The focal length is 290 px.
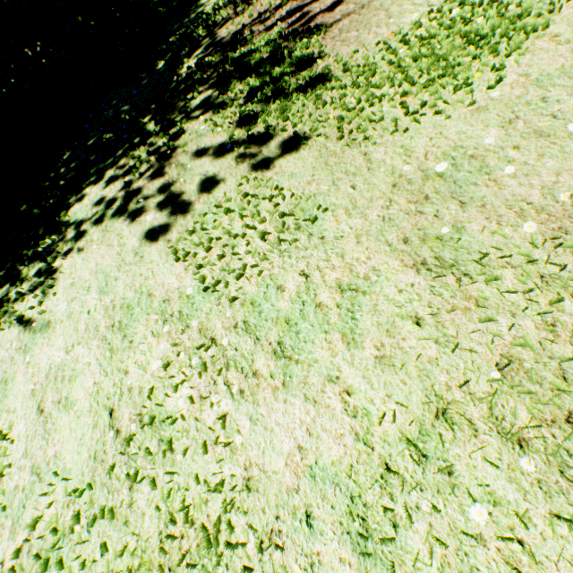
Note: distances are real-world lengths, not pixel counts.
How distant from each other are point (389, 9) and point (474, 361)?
17.0 feet

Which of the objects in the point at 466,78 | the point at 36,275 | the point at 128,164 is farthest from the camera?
the point at 128,164

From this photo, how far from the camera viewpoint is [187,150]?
15.6 ft

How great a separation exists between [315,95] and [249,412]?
415 centimetres

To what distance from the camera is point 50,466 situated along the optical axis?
293 cm

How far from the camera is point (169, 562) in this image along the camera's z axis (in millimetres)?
2166

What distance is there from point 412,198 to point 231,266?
6.55 feet

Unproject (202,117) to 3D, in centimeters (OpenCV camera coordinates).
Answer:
(-144, -291, 494)

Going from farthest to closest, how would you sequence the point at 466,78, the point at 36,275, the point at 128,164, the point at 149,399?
1. the point at 128,164
2. the point at 36,275
3. the point at 466,78
4. the point at 149,399

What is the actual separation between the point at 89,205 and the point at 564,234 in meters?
6.77

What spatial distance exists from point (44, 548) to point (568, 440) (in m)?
3.94

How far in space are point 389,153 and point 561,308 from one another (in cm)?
213

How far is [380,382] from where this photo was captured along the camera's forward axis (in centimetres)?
211

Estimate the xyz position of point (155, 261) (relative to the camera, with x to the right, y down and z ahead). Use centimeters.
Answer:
(-174, -33, 380)

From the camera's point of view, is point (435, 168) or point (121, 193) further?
point (121, 193)

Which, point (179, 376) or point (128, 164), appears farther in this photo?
point (128, 164)

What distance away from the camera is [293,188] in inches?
137

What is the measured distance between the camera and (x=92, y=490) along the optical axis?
8.51 feet

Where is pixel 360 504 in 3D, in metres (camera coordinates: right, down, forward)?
(0.48, 1.43, 1.87)

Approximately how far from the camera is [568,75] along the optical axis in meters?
2.61

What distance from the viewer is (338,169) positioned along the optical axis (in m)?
3.31

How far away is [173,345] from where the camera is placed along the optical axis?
2.90 metres

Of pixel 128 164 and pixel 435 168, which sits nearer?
pixel 435 168
